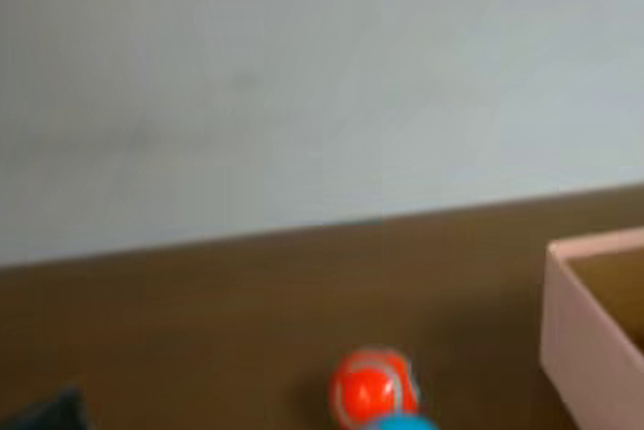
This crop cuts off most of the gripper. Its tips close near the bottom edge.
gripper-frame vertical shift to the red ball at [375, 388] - 19 cm down
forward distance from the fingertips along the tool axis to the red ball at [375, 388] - 21 cm
